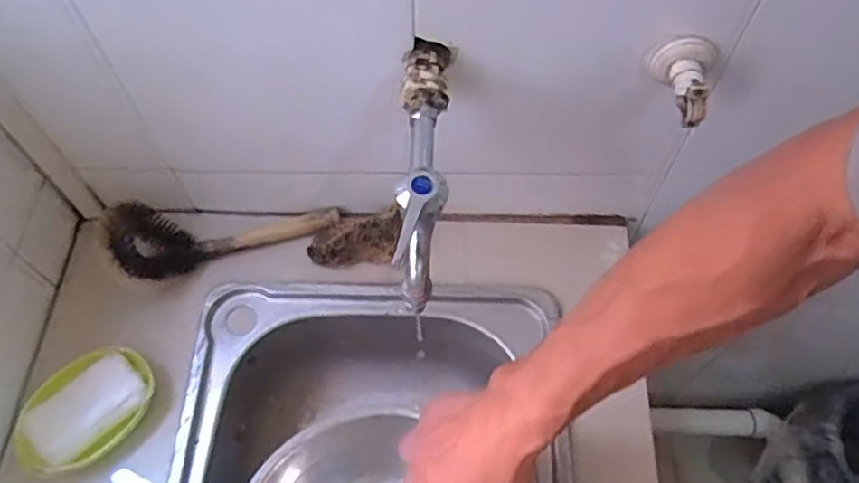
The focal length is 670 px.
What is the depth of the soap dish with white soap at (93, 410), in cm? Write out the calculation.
Edges: (18, 460), (148, 362)
Physical span ≈ 15.1 cm
Span in the image = sqrt((148 - 18)^2 + (460 - 362)^2) = 163 px
Depth = focal length * physical span / span in the image = 670 * 15.1 / 163 = 62.1 cm
